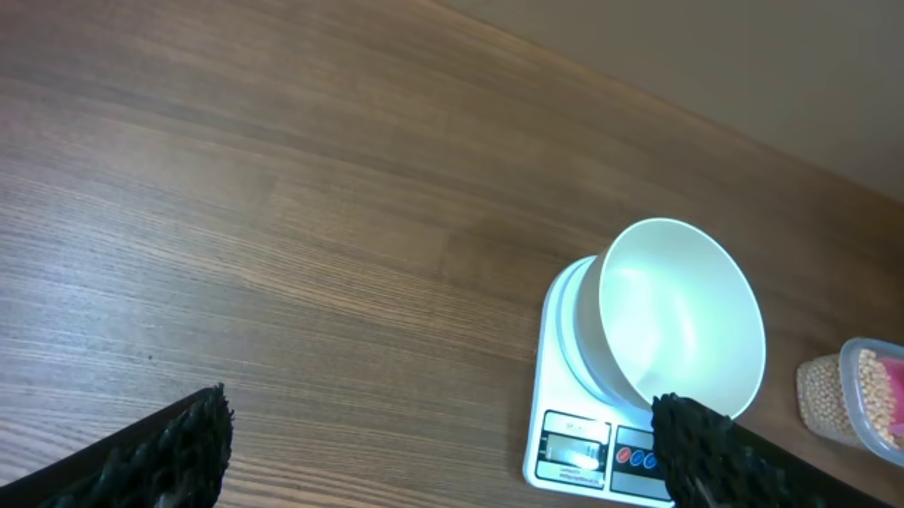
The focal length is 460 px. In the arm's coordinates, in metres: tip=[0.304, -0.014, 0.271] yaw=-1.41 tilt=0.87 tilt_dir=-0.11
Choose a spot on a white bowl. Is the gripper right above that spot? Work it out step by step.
White bowl: pixel (670, 322)
Spot straight below the gripper: (337, 427)
Offset right in the picture ≈ 0.294 m
Offset up in the picture ≈ 0.095 m
Picture right, in the arm's axes = (cos(yaw), sin(yaw)) = (cos(-1.41), sin(-1.41)) = (0.160, -0.987)
Picture up, in the arm's axes = (-sin(yaw), cos(yaw)) = (0.987, 0.160)
Move = offset right × picture right + offset up × picture up = 0.294 × (0.160, -0.987) + 0.095 × (0.987, 0.160) = (0.141, -0.275) m
Goal = tip + move = (0.304, -0.014) + (0.141, -0.275) = (0.445, -0.289) m
Length of the move = √(0.141² + (-0.275)²) = 0.309 m
Lined up (within 0.02 m)? 0.309 ≥ 0.02, so no
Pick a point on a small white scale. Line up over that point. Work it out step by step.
Small white scale: pixel (588, 457)
Spot straight below the gripper: (337, 427)
Offset right in the picture ≈ 0.209 m
Offset up in the picture ≈ -0.023 m
Picture right, in the arm's axes = (cos(yaw), sin(yaw)) = (cos(-1.41), sin(-1.41)) = (0.160, -0.987)
Picture up, in the arm's axes = (-sin(yaw), cos(yaw)) = (0.987, 0.160)
Move = offset right × picture right + offset up × picture up = 0.209 × (0.160, -0.987) + (-0.023) × (0.987, 0.160) = (0.011, -0.210) m
Goal = tip + move = (0.304, -0.014) + (0.011, -0.210) = (0.315, -0.224) m
Length of the move = √(0.011² + (-0.210)²) = 0.210 m
Lined up already (within 0.02 m)? 0.210 ≥ 0.02, so no
